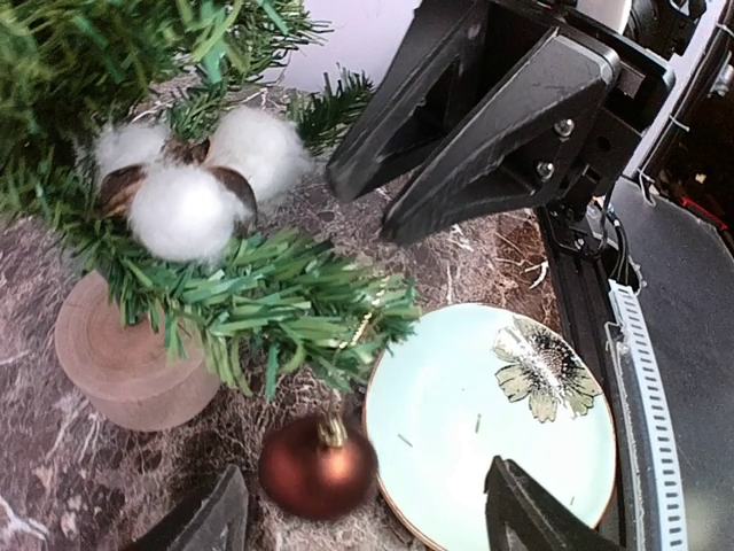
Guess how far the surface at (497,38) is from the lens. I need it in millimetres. ~109 mm.
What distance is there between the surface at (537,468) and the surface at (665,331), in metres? ~0.276 m.
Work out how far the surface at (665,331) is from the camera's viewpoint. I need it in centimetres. ~35.8 cm.
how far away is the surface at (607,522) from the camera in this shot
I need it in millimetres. ~212 mm.
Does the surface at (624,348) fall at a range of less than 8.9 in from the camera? No.
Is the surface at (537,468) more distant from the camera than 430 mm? No.
